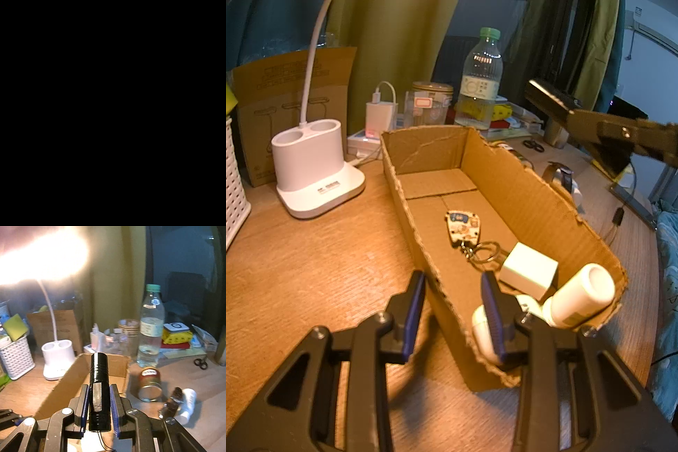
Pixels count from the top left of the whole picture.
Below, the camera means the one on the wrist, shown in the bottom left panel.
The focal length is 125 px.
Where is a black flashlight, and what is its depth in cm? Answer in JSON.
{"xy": [99, 384], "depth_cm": 11.3}
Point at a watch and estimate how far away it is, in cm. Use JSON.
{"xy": [174, 400], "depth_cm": 18.1}
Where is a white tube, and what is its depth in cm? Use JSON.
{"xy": [187, 404], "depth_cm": 18.5}
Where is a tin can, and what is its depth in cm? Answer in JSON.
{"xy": [149, 384], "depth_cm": 23.2}
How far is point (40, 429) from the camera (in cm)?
6.2
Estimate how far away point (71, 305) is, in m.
0.333
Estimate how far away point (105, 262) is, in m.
0.331
